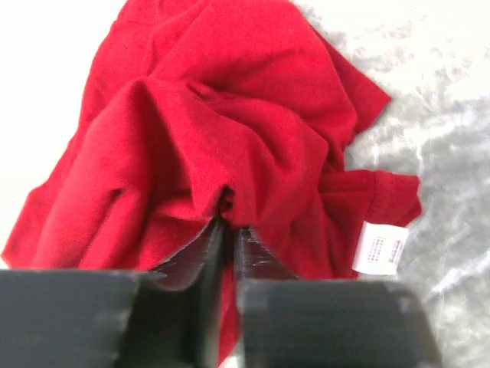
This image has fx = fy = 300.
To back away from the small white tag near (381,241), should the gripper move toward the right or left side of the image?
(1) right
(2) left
2
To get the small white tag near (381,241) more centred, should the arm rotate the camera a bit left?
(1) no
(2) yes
1
